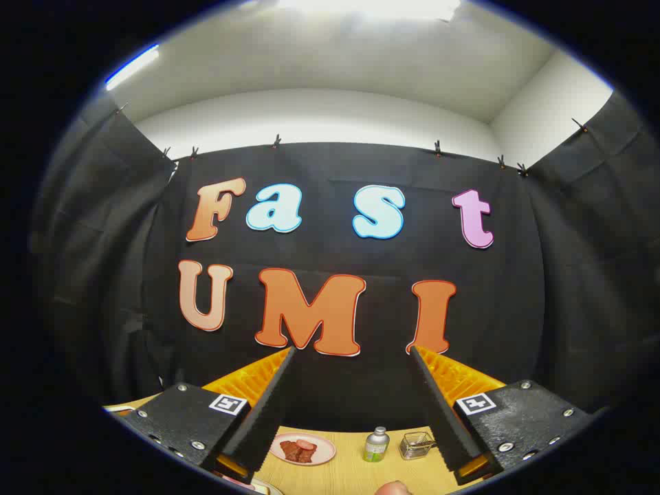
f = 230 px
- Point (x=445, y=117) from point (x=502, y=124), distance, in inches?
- Estimated: 28.7 in.
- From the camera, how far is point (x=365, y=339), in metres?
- I'd say 0.658 m.
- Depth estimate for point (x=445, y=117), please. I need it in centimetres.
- Around 174.1 cm.
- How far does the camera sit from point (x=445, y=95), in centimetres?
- Roughly 162.7 cm.
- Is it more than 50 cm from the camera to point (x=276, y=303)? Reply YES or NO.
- YES
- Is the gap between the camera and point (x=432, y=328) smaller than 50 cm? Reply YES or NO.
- NO
